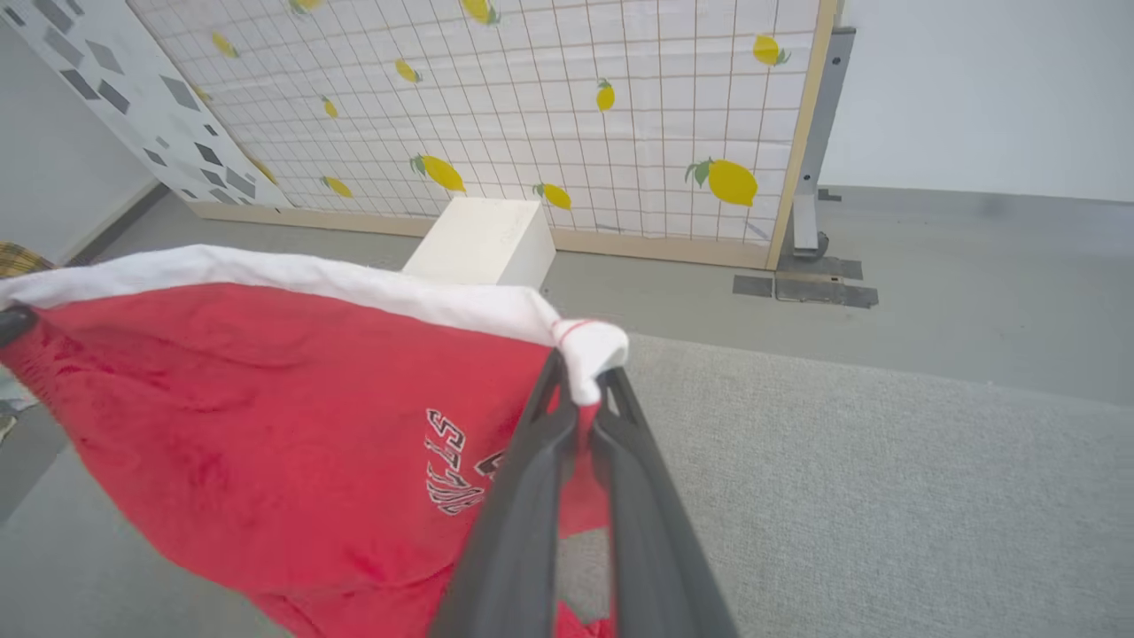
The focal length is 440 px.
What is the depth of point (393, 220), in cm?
111.7
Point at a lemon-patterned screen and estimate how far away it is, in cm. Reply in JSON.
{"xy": [576, 115], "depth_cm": 72.4}
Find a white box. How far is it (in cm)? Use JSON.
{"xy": [483, 245], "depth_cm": 85.2}
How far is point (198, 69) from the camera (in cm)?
89.9
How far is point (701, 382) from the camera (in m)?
0.356
